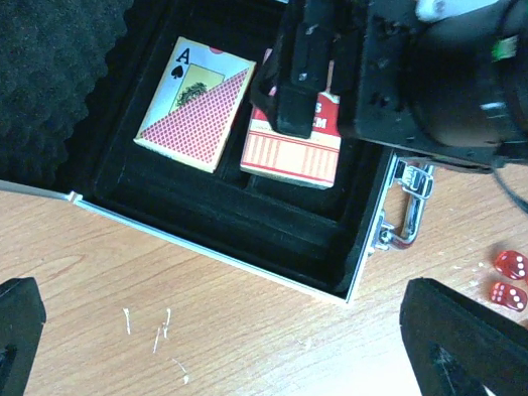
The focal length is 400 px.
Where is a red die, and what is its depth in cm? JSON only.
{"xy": [512, 264], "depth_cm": 27.8}
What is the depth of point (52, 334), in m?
0.291
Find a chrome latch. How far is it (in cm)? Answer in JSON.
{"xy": [414, 178], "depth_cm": 28.8}
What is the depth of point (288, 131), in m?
0.177
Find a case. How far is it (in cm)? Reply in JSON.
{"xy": [306, 239], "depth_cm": 29.3}
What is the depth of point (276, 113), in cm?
17.5
